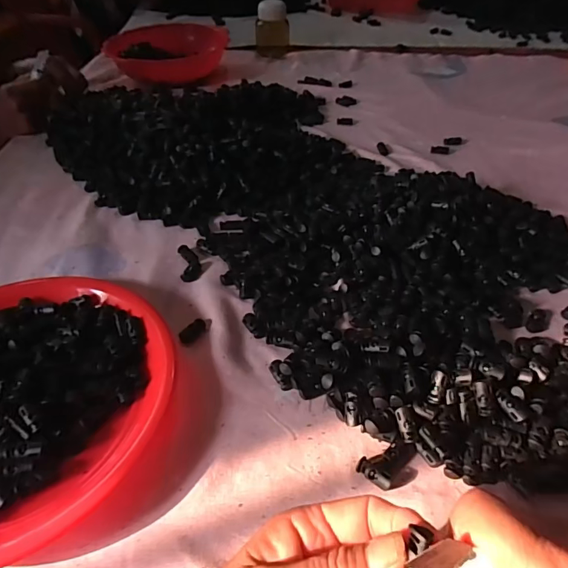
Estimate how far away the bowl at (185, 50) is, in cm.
92.3
